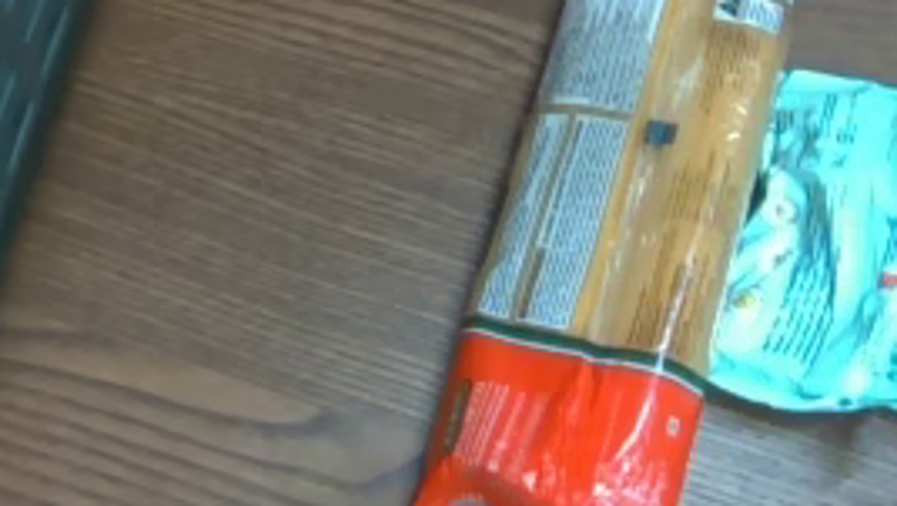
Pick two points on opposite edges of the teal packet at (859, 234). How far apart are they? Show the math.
Actual span: about 10.9 cm
Edges: (820, 410), (892, 90)
Span in pixels = sqrt((892 - 820)^2 + (410 - 90)^2) = 328 px
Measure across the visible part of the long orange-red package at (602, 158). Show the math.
Actual span: about 7.5 cm
Edges: (523, 142), (749, 189)
Span in pixels = sqrt((749 - 523)^2 + (189 - 142)^2) = 231 px
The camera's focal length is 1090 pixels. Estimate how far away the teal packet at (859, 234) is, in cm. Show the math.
Depth = focal length * actual span / span in pixels = 1090 * 10.9 / 328 = 36.2 cm
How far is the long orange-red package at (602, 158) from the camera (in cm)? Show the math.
Depth = focal length * actual span / span in pixels = 1090 * 7.5 / 231 = 35.4 cm
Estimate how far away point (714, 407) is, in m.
0.364
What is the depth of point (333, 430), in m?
0.369
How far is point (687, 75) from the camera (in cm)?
35.4
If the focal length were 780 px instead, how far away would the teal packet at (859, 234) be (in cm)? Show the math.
Depth = focal length * actual span / span in pixels = 780 * 10.9 / 328 = 25.9 cm
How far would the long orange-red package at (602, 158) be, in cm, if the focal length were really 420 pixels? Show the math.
Depth = focal length * actual span / span in pixels = 420 * 7.5 / 231 = 13.6 cm
